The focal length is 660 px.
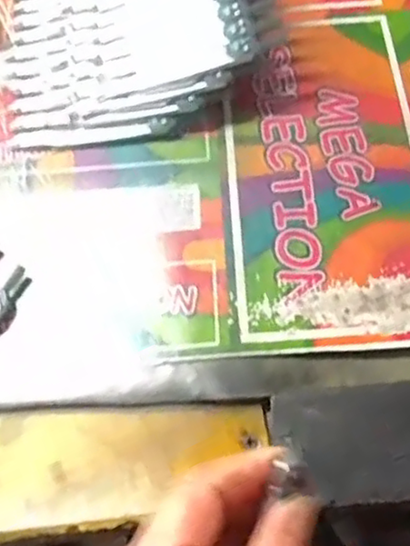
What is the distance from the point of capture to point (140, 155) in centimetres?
37.9

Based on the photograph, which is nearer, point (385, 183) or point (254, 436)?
point (254, 436)

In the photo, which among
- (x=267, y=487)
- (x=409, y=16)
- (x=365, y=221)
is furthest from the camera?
(x=409, y=16)

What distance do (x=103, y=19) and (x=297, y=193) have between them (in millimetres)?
165

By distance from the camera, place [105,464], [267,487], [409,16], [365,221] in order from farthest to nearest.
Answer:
[409,16]
[365,221]
[105,464]
[267,487]

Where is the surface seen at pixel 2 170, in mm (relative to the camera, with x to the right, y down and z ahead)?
(-114, -59, 383)

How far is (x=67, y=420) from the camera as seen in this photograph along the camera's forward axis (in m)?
0.311

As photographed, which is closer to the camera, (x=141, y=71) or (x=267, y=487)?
(x=267, y=487)

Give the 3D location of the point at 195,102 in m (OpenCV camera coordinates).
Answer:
(-0.005, -0.098, 0.375)

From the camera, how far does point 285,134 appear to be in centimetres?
37.9

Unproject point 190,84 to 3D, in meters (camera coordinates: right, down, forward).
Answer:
(-0.008, -0.107, 0.371)

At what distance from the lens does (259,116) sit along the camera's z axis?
38.5 centimetres

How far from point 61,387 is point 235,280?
0.321 feet

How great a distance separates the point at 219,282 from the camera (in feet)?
1.102

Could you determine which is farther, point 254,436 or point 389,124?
point 389,124

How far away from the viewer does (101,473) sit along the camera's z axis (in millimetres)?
299

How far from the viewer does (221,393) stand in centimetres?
30.8

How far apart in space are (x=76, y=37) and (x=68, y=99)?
0.046 meters

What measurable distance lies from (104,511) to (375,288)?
0.534ft

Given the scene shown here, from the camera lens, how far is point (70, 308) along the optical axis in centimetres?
34.1

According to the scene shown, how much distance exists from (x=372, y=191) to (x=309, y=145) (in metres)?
0.046

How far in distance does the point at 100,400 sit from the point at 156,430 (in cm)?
3.0

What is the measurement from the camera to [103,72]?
0.383 m
